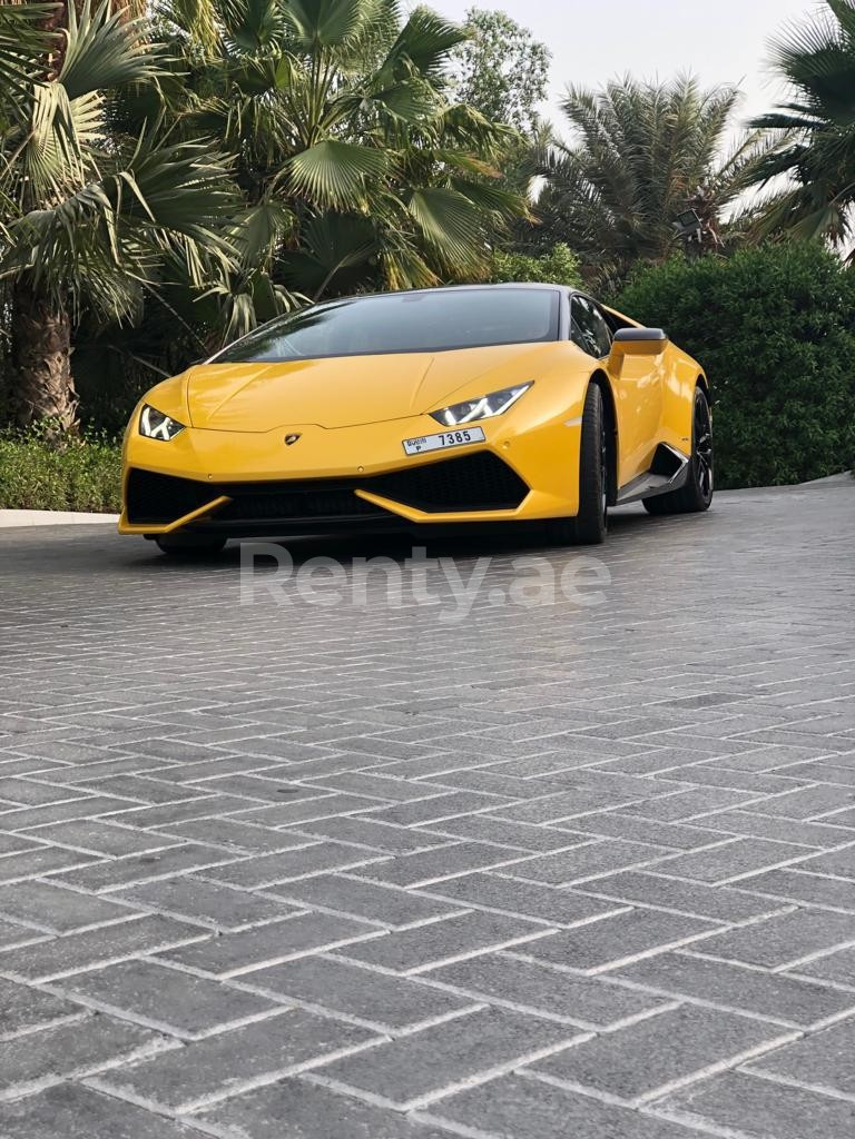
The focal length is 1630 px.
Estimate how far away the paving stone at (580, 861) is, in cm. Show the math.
Opposite edges: (515, 879), (655, 847)
Physical size ≈ 25.2 cm
Size in pixels = √((655 - 515)² + (879 - 847)²) = 144 px
Distance from the camera = focal length × physical size / size in pixels = 1630 × 25.2 / 144 = 285.2 cm
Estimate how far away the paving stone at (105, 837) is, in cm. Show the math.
Opposite edges: (12, 833), (157, 855)
Physical size ≈ 27.8 cm
Size in pixels = √((157 - 12)² + (855 - 833)²) = 147 px
Distance from the camera = focal length × physical size / size in pixels = 1630 × 27.8 / 147 = 308.3 cm
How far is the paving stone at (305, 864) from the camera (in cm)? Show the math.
Opposite edges: (211, 883), (379, 852)
Physical size ≈ 30.2 cm
Size in pixels = √((379 - 211)² + (883 - 852)²) = 171 px
Distance from the camera = focal length × physical size / size in pixels = 1630 × 30.2 / 171 = 287.9 cm
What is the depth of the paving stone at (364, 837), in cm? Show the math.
Opposite edges: (315, 822), (441, 845)
Physical size ≈ 24.3 cm
Size in pixels = √((441 - 315)² + (845 - 822)²) = 128 px
Distance from the camera = focal length × physical size / size in pixels = 1630 × 24.3 / 128 = 309.4 cm
